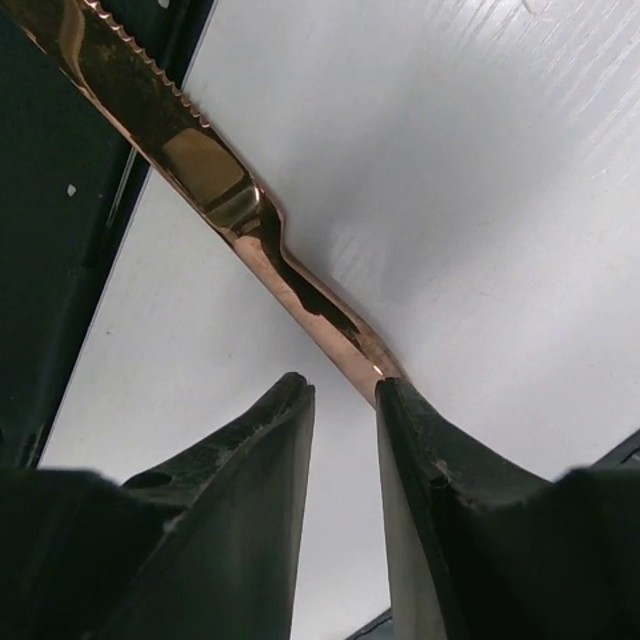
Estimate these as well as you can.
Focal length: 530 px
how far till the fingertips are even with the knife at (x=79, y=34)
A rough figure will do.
4 centimetres
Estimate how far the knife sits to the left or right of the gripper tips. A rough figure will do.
6 centimetres left
